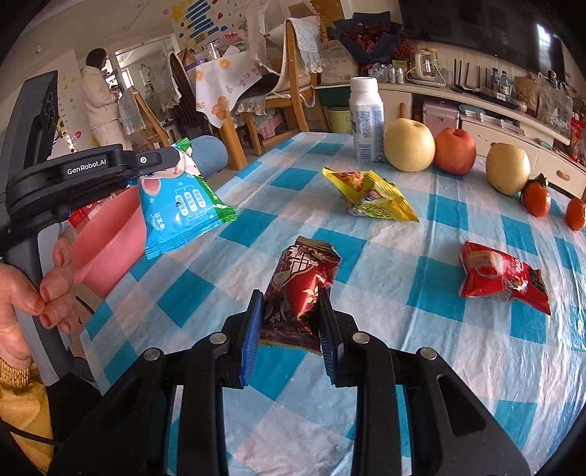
1. Quick one: the spot at [342, 119] nearer the lens than the spot at [180, 337]?
no
2. How much further away from here is the spot at [264, 96] than the spot at [304, 263]? Measure in cm. No need to be exact.
Subtracting the depth of the spot at [304, 263] from that of the spot at [264, 96] gives 105cm.
3. Depth comparison between the spot at [197, 178] and the spot at [291, 111]: which is farther?
As for the spot at [197, 178] and the spot at [291, 111], the farther away is the spot at [291, 111].
